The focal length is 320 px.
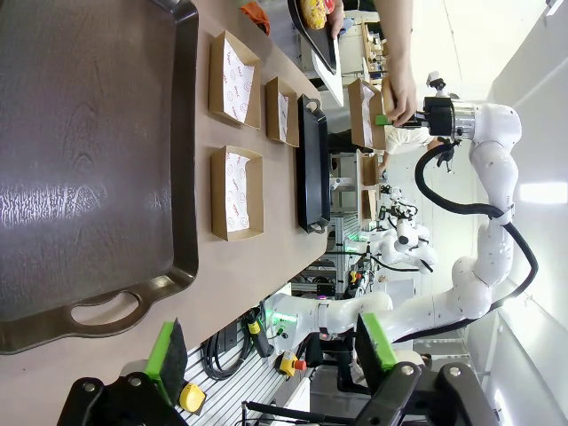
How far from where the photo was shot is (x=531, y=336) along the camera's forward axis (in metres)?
2.073

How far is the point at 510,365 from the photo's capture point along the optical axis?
2373mm

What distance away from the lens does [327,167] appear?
1.083 metres

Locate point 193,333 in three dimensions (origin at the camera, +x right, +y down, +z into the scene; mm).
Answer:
(-120, 162, 429)

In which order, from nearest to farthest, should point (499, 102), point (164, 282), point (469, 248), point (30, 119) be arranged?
point (30, 119)
point (164, 282)
point (499, 102)
point (469, 248)

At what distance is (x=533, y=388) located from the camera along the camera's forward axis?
5.890 ft

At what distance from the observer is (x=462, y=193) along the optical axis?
4001 millimetres

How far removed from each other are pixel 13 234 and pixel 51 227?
4.0 centimetres

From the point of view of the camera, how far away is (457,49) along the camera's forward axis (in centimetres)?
317.9

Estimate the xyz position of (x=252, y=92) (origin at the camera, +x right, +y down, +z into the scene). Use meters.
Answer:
(-0.049, -0.242, 0.581)

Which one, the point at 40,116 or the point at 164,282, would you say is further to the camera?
the point at 164,282

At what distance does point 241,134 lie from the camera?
59.1 centimetres

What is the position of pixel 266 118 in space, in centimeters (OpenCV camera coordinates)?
(-2.5, -22.5, 69.1)

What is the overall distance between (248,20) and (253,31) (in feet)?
0.112

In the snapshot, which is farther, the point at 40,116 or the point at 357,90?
the point at 357,90

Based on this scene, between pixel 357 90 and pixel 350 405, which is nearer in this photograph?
pixel 357 90

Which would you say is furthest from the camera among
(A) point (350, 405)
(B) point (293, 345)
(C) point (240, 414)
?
(A) point (350, 405)

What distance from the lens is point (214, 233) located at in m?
0.489

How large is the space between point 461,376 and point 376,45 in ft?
15.031

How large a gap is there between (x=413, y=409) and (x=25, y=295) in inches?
10.96

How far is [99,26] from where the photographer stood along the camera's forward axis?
0.264 meters

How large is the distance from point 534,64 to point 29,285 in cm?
321.5

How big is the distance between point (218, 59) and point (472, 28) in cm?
414.4
